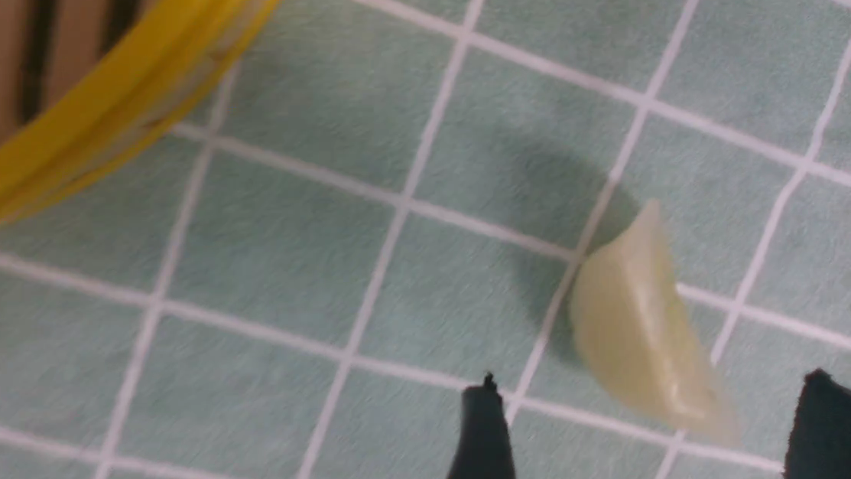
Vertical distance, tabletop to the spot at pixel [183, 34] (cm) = 6.2
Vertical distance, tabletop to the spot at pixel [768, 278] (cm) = 0.0
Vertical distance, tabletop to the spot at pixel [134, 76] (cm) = 6.4
